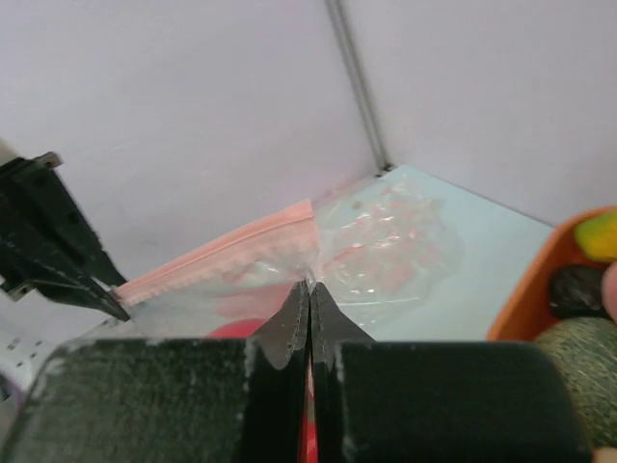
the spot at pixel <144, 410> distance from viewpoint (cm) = 3.1
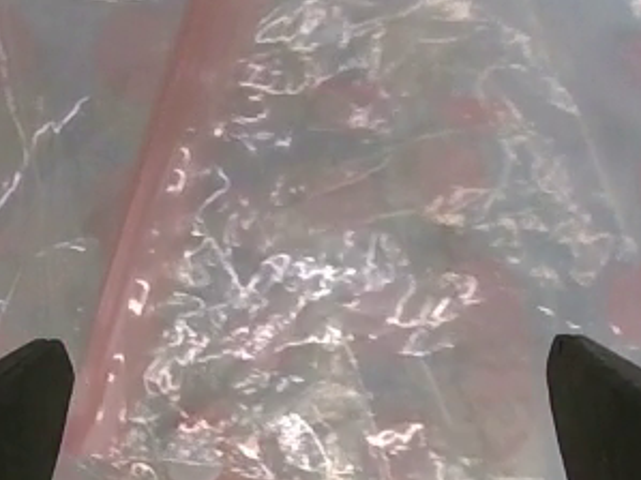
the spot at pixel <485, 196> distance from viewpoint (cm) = 25.4
